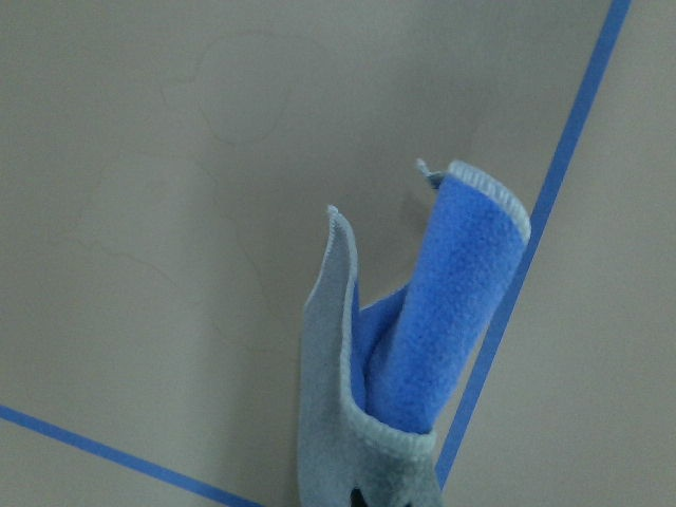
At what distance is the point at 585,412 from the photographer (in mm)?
304

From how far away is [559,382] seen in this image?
0.30m

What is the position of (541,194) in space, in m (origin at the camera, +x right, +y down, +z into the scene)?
(0.120, -0.034, 0.289)

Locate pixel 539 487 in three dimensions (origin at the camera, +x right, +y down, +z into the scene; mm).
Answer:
(130, 153, 316)

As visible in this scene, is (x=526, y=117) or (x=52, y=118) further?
(x=52, y=118)

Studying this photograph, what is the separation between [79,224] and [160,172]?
68mm

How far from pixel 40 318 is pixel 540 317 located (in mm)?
334

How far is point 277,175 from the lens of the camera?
307mm

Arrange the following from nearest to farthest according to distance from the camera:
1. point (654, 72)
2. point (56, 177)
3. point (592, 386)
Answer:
1. point (654, 72)
2. point (592, 386)
3. point (56, 177)

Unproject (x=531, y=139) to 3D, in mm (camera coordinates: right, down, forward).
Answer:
(113, -66, 286)

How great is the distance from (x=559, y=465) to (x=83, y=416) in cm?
32.5

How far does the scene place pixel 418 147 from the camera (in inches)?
11.58

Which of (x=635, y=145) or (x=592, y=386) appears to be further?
(x=592, y=386)

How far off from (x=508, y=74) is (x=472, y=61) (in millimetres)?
22

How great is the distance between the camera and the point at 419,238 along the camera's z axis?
0.30 meters

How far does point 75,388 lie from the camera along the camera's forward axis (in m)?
0.34

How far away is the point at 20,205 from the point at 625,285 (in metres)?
0.39

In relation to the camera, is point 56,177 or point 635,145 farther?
point 56,177

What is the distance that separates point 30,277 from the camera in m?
0.34

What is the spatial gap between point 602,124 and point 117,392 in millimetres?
356

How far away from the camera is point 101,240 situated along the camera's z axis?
32.7 centimetres

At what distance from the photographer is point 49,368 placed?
34.5 centimetres

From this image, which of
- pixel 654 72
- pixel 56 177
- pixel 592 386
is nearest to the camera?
pixel 654 72
